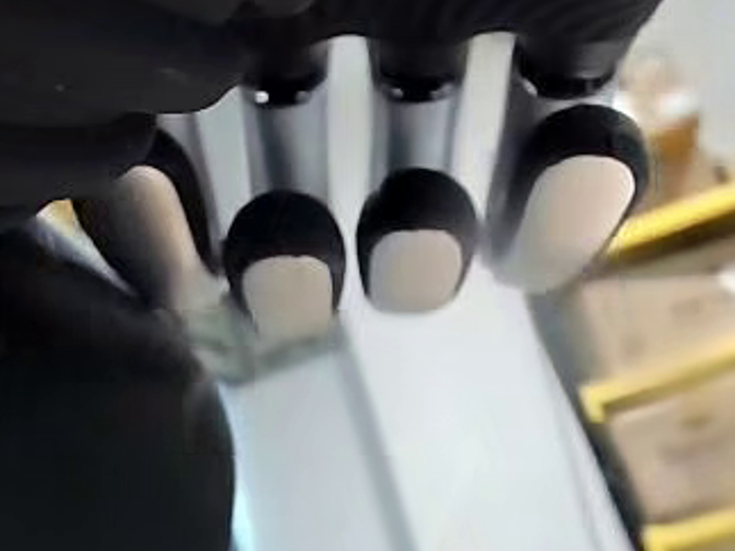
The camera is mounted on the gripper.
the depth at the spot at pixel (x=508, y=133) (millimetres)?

Roughly 109 mm from the viewpoint.

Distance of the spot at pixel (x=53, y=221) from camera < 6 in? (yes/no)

Yes

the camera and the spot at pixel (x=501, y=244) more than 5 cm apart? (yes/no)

Yes

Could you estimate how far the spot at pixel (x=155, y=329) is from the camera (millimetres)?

Around 97 mm.

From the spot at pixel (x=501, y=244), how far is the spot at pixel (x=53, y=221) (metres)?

Roughly 0.070 m in a straight line.

